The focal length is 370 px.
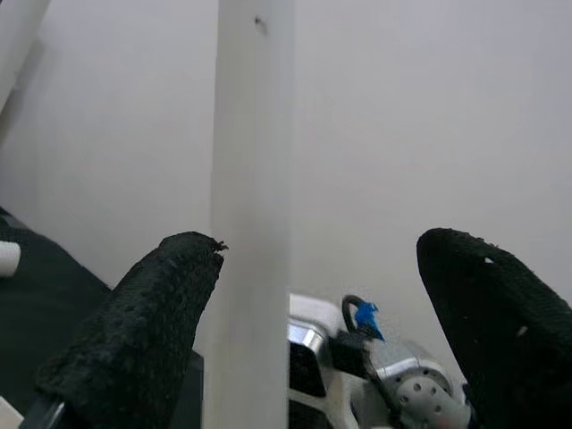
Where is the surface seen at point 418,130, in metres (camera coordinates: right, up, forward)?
(0.192, 0.121, 0.521)

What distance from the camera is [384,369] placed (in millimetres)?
249

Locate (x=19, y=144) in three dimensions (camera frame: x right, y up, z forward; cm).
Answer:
(-61.5, 16.1, 83.6)

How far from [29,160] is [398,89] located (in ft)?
2.659

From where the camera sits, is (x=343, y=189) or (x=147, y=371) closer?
(x=147, y=371)

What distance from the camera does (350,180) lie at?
0.539 m

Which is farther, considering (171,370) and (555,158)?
(555,158)

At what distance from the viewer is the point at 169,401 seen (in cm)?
6.8

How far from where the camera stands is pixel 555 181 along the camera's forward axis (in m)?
0.475

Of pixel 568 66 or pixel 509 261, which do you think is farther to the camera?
pixel 568 66

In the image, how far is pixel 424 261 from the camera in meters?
0.100

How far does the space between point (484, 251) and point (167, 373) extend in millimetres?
69

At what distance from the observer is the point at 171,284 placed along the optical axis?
0.071 meters

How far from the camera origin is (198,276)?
86mm

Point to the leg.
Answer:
(249, 223)

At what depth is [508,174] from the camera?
489 millimetres

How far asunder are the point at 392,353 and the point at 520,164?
37.2 centimetres

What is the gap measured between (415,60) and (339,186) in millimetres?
213
